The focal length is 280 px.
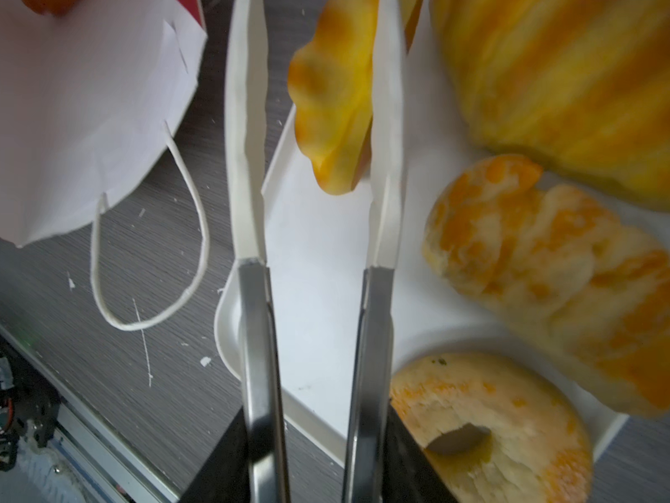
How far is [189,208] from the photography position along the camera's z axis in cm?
23.1

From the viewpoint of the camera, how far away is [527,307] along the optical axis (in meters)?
0.118

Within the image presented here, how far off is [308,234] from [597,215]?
0.143 meters

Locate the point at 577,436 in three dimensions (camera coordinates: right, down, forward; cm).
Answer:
(10.4, 7.5, 12.7)

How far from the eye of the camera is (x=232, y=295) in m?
0.209

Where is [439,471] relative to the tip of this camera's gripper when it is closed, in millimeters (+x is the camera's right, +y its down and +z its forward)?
(60, 53, 52)

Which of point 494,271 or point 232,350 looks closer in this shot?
point 494,271

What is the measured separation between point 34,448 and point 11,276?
19.3cm

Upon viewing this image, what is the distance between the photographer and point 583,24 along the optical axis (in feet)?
0.348

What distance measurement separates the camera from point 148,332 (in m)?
0.248

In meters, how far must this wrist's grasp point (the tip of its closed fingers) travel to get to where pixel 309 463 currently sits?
0.140

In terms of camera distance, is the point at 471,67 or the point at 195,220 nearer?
the point at 471,67

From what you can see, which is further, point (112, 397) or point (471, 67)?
point (112, 397)

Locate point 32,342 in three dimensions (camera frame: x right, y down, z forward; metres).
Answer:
(-0.361, 0.101, 0.310)

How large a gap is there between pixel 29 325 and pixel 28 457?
14.7 centimetres

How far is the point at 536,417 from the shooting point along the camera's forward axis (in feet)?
0.418

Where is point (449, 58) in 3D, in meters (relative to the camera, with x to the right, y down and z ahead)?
(0.056, -0.090, 0.144)

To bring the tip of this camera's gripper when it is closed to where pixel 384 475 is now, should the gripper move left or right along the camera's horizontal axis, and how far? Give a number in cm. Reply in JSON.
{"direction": "right", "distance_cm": 2.0}

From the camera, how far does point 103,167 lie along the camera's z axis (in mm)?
207

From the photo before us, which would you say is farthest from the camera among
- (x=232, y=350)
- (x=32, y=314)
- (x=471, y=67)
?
(x=32, y=314)

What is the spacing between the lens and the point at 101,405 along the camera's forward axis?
272mm

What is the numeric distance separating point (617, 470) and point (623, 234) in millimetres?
119

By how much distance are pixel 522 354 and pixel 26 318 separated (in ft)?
1.632

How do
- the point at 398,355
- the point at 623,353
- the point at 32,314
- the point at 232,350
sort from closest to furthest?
the point at 623,353, the point at 398,355, the point at 232,350, the point at 32,314

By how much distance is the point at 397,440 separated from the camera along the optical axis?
7.3cm

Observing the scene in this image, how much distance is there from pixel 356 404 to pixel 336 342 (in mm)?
119

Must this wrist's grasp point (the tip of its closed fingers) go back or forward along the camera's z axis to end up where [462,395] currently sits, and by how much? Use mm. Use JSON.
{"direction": "forward", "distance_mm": 44}
